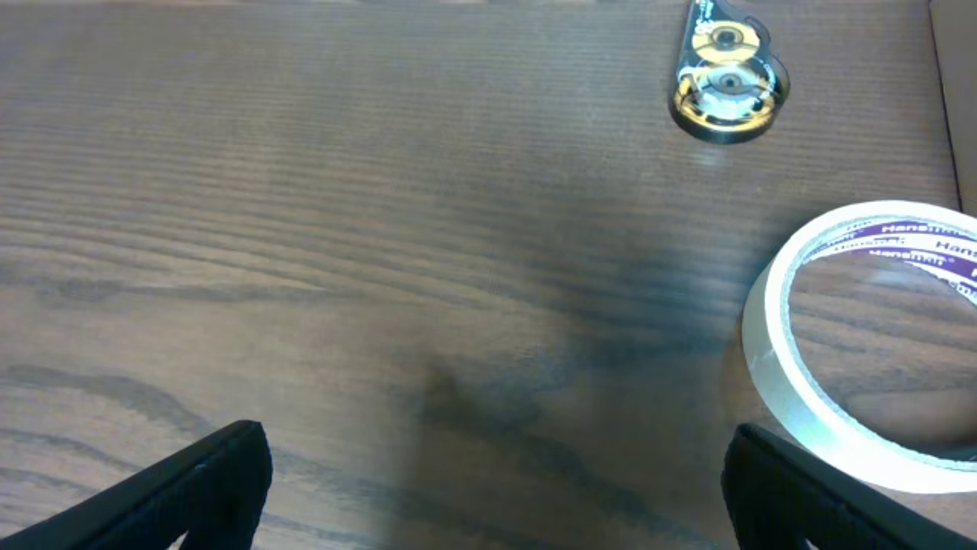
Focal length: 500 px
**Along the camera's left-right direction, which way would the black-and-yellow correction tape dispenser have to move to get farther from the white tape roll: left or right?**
left

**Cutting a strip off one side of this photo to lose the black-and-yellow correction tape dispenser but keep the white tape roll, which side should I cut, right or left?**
left

